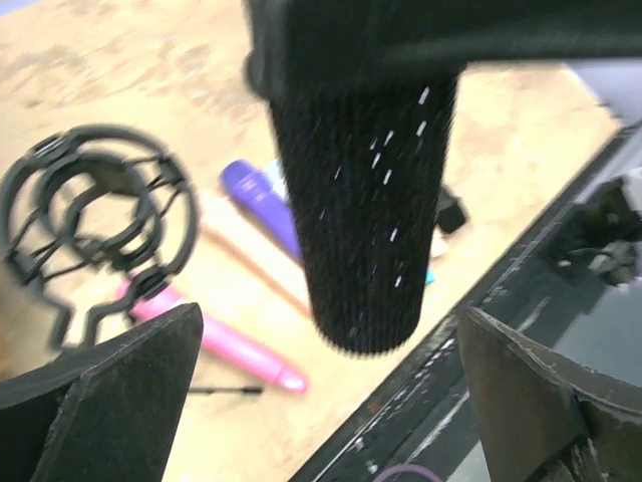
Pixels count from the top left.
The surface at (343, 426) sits 20.1 in from the camera.
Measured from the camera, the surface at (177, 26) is 25.7 in away.
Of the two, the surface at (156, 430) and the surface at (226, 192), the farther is the surface at (226, 192).
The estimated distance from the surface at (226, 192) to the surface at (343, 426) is 13.0 in.
